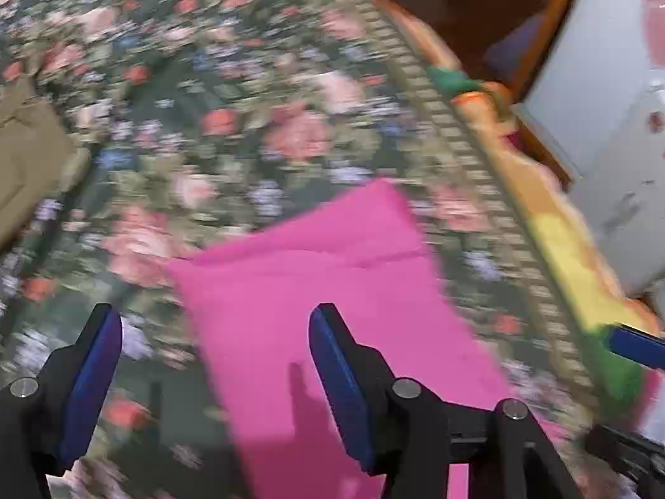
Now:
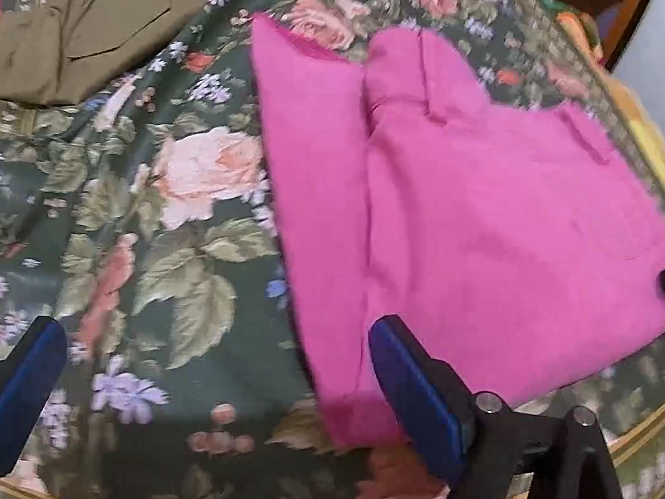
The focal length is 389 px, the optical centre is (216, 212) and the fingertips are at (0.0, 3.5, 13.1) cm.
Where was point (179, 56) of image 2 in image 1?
[22, 273]
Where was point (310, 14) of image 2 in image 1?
[134, 238]
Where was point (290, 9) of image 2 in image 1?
[117, 221]
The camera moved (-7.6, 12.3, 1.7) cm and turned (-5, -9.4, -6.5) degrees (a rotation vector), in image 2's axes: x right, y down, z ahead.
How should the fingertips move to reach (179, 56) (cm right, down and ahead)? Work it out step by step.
Match in image 1: (22, 273)
Lens distortion: too large to triangulate
Depth by eye ≈ 24.6 cm
Right of the camera ≈ -2.5 cm
Down from the camera ≈ -10.5 cm
From the fingertips = (right, down, depth) - fingertips = (-2.5, -10.5, 24.6) - (0.0, 3.5, 13.1) = (-2.5, -14.0, 11.5) cm
Between the fingers? no
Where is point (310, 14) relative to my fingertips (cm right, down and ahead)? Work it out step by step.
Match in image 1: (134, 238)
Lens distortion: too large to triangulate
Depth by eye ≈ 24.1 cm
Right of the camera ≈ 6.5 cm
Down from the camera ≈ -13.8 cm
From the fingertips = (right, down, depth) - fingertips = (6.5, -13.8, 24.1) - (0.0, 3.5, 13.1) = (6.5, -17.3, 11.0) cm
Between the fingers? no
